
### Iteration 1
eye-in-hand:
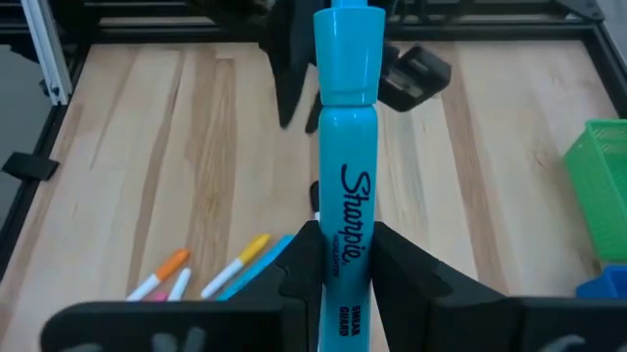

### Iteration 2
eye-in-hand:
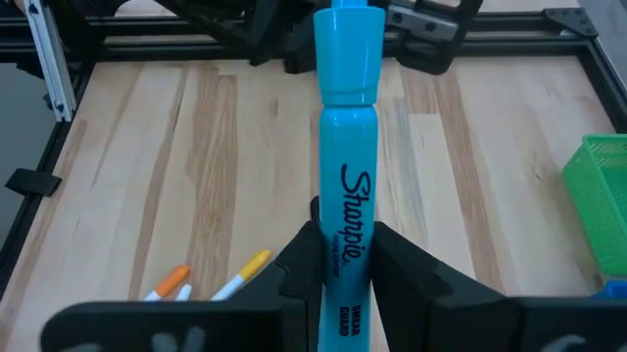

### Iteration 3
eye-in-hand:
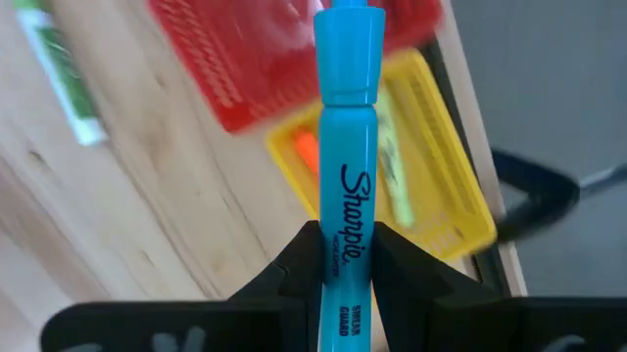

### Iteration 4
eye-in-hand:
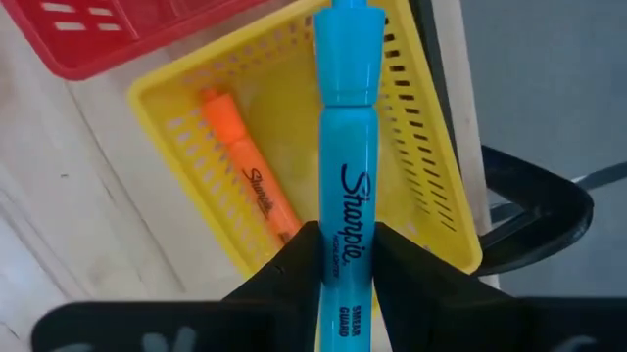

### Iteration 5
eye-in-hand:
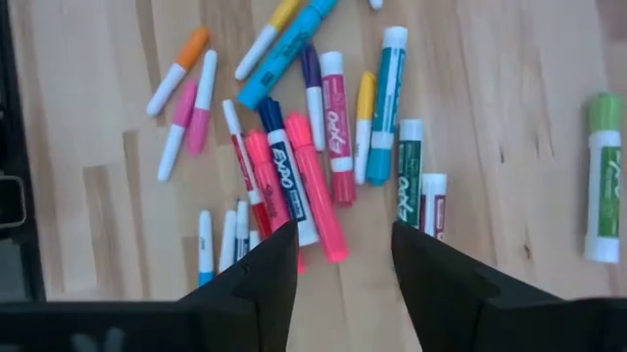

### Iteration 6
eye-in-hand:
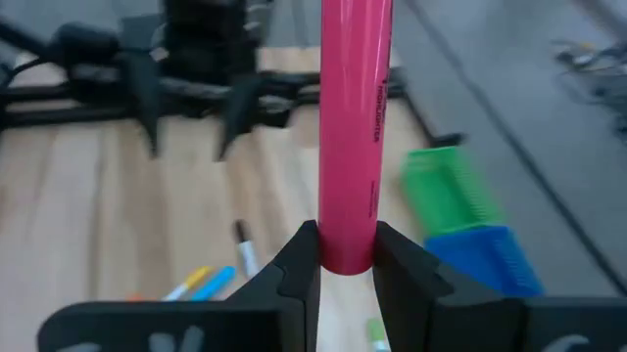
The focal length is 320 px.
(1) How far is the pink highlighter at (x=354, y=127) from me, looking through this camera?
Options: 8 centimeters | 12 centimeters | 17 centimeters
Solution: 8 centimeters
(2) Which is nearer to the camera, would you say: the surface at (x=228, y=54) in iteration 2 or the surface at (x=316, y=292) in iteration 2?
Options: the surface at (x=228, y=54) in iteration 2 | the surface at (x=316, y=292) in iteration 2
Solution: the surface at (x=316, y=292) in iteration 2
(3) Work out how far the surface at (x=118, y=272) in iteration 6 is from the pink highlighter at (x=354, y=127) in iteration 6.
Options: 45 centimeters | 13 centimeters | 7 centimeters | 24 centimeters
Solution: 45 centimeters
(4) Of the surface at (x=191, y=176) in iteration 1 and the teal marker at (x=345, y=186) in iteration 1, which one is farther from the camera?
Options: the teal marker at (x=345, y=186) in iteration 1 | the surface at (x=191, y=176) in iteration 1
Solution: the surface at (x=191, y=176) in iteration 1
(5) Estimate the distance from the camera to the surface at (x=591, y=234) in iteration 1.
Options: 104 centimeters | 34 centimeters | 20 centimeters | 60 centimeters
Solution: 34 centimeters
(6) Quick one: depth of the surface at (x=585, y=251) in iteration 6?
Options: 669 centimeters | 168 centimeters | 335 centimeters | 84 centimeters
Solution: 168 centimeters
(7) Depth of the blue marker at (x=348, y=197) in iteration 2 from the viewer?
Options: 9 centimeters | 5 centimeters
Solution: 9 centimeters
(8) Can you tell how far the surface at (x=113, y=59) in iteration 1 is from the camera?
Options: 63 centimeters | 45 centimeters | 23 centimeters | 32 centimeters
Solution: 45 centimeters
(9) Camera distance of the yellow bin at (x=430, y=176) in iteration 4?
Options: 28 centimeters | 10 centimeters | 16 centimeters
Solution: 16 centimeters
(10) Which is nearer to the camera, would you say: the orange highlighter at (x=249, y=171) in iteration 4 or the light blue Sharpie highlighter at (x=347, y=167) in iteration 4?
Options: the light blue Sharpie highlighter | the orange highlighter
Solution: the light blue Sharpie highlighter
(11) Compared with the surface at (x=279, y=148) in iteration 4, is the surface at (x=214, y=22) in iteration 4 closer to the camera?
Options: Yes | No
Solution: Yes
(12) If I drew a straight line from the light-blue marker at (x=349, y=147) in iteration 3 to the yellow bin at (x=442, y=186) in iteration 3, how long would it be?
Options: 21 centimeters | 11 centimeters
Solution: 21 centimeters
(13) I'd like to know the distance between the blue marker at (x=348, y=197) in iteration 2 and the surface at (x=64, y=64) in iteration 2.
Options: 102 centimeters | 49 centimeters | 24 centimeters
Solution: 49 centimeters
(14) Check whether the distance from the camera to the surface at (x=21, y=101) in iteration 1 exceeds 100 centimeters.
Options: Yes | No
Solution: No
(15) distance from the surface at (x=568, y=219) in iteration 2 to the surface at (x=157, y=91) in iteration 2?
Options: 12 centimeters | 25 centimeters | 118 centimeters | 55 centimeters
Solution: 55 centimeters
